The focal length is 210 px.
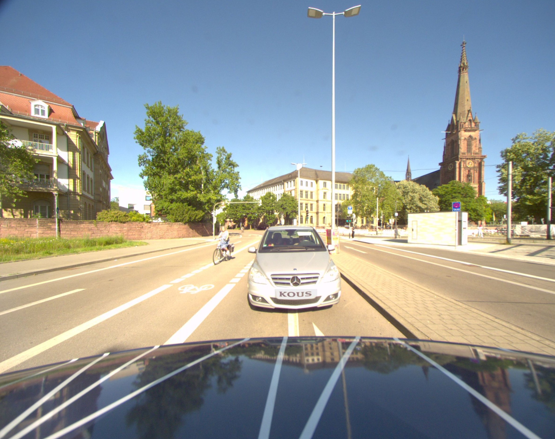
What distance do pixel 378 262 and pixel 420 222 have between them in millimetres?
12281

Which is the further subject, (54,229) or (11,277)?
(54,229)

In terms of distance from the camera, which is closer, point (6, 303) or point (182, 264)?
point (6, 303)

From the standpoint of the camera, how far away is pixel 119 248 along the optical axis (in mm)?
16325

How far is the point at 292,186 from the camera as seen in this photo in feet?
260

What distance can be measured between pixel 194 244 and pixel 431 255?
2000 centimetres

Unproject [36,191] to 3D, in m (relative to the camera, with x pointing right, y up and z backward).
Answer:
(-30.82, 3.46, -29.09)

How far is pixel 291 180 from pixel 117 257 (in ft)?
231

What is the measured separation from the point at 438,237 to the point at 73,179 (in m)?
44.4

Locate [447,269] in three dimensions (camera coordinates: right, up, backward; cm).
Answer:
(680, -200, -818)

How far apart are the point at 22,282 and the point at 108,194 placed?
55789mm

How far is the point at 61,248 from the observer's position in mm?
13901

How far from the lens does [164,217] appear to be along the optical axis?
6266 cm

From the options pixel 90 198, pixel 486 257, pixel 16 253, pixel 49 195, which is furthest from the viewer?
pixel 90 198

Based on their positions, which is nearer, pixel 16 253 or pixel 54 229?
pixel 16 253

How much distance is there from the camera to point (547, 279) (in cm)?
648

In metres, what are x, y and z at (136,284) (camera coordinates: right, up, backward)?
(-4.47, -2.06, -6.92)

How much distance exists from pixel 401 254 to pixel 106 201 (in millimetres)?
58993

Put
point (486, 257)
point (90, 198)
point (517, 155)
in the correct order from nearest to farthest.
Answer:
1. point (486, 257)
2. point (90, 198)
3. point (517, 155)

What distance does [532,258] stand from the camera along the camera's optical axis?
1080 centimetres

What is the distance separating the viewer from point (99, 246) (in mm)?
16431

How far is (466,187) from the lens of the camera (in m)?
73.9

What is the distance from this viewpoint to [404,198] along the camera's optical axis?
60.2m
